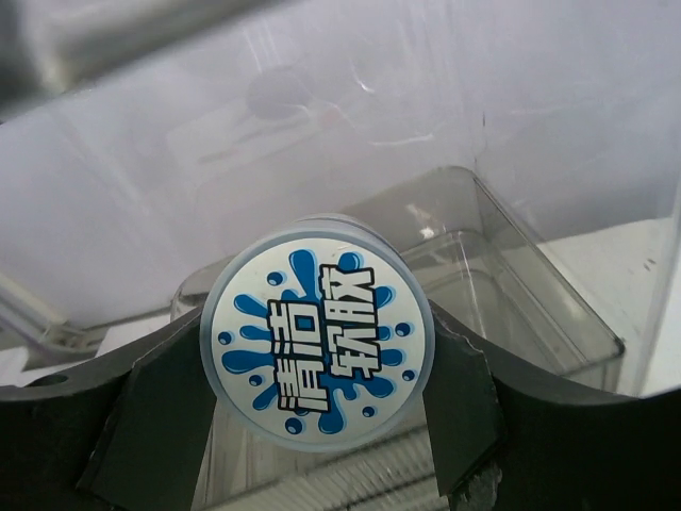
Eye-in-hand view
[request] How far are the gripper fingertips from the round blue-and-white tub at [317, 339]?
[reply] 1.7 in
